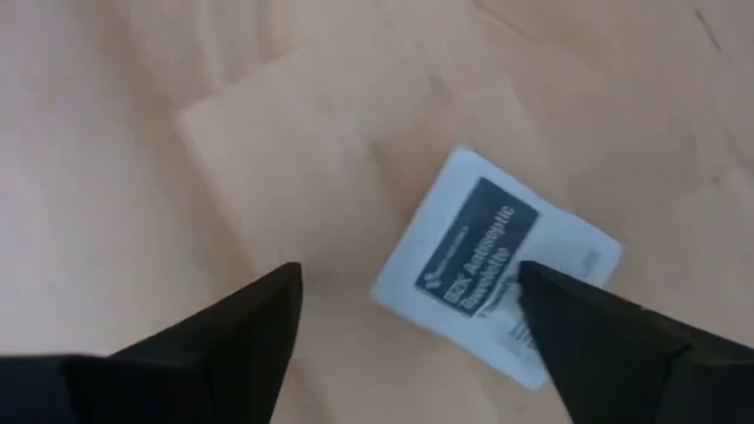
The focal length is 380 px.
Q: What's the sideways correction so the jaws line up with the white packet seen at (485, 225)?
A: 0.02 metres to the right
